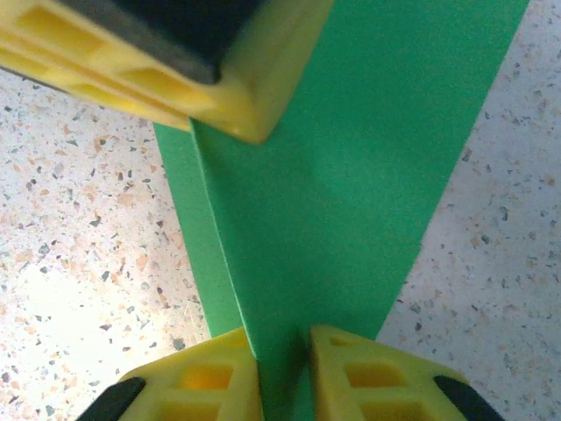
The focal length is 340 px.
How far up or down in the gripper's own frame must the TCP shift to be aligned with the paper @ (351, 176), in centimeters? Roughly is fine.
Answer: Go 4 centimeters up.
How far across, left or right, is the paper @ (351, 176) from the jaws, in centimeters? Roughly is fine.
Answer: Estimate: 2 centimeters to the right.
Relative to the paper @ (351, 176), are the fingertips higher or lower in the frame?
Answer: The fingertips are lower in the frame.
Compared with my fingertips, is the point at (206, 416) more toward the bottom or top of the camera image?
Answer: The point at (206, 416) is nearer the bottom of the camera image than the fingertips.
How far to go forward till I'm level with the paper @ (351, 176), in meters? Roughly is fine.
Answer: Approximately 0.03 meters.
